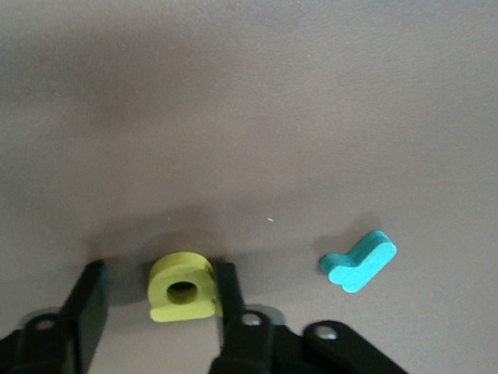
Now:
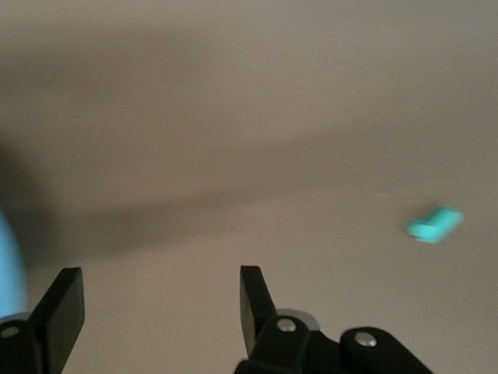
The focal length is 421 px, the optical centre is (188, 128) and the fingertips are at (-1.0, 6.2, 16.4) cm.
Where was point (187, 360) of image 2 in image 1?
out of view
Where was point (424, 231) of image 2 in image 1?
[341, 273]
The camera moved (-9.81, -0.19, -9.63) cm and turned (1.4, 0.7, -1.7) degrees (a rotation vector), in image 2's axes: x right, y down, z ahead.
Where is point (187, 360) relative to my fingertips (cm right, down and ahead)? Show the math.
Same point in image 1: out of view, so can't triangulate
Depth by eye ~ 27.6 cm
Right of the camera = (x - centre x) * depth / focal length = (187 - 188) * 27.6 / 421 = -0.1 cm
Down from the camera = (y - centre y) * depth / focal length = (360 - 128) * 27.6 / 421 = 15.2 cm
From the fingertips = (right, down, depth) - fingertips = (-0.1, 15.2, 27.6) - (-1.0, 6.2, 16.4) = (0.9, 9.0, 11.2) cm
Between the fingers? no
